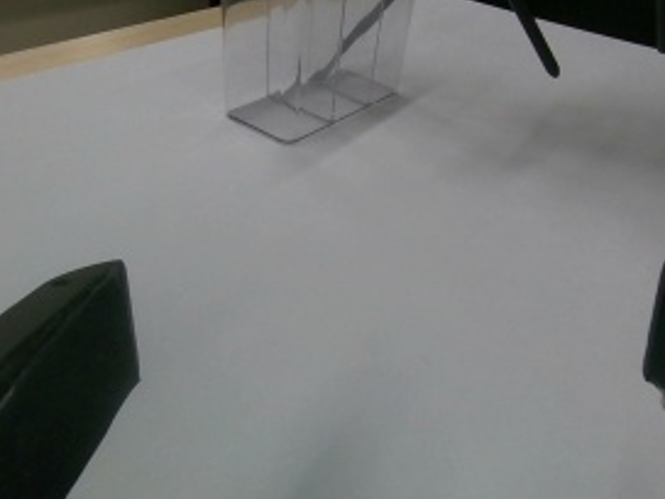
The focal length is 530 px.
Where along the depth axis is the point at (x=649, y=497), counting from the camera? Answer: About 173 mm.
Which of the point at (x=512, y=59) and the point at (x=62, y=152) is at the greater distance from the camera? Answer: The point at (x=512, y=59).
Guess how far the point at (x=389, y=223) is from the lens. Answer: About 275 mm.
